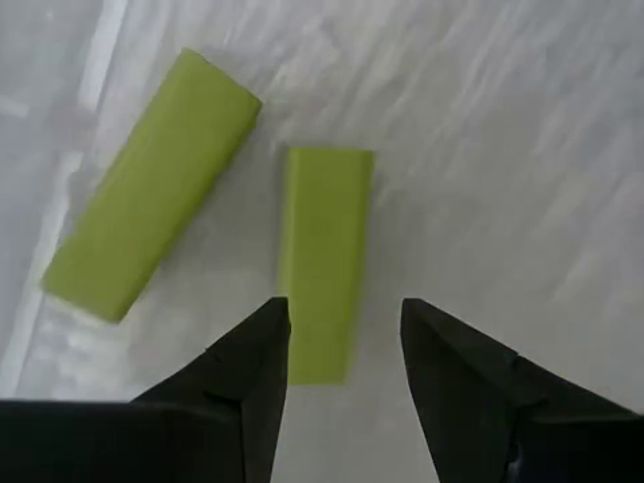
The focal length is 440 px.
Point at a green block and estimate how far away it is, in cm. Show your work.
Position in the image: (197, 121)
Edge pixels: (81, 307), (225, 76)
Size in the image = √((225 − 81)² + (307 − 76)²) = 272 px
Physical size ≈ 7.4 cm
Depth = focal length × physical size / size in the image = 440 × 7.4 / 272 = 12.0 cm
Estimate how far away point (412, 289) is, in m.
0.155
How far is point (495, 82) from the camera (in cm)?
13.9
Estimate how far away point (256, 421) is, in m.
0.073
